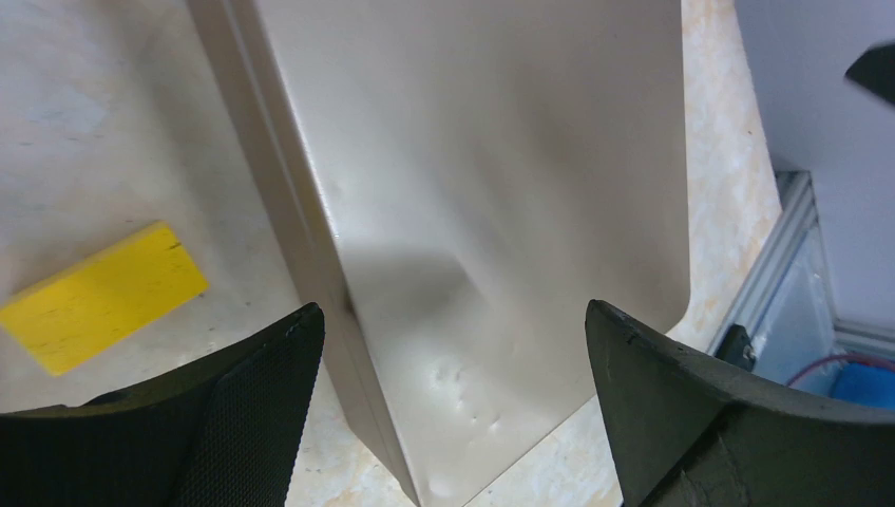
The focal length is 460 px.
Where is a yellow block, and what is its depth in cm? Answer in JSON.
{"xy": [73, 314], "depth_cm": 13.6}
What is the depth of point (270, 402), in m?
0.10
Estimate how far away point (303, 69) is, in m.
0.12
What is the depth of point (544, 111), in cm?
17.9
